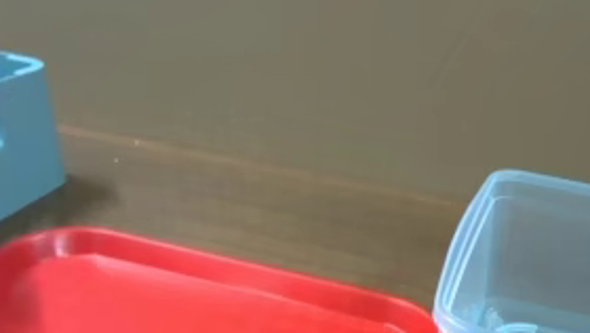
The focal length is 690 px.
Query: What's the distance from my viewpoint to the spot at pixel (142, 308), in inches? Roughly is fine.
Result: Approx. 17in.
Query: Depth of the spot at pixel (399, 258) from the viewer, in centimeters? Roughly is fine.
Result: Approx. 51cm.
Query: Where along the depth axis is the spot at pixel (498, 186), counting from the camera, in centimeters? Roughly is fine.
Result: Approx. 39cm.
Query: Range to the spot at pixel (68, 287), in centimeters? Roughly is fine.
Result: Approx. 46cm.
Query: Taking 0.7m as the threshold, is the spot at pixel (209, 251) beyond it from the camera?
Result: No.
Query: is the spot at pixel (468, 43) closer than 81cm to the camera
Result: Yes.
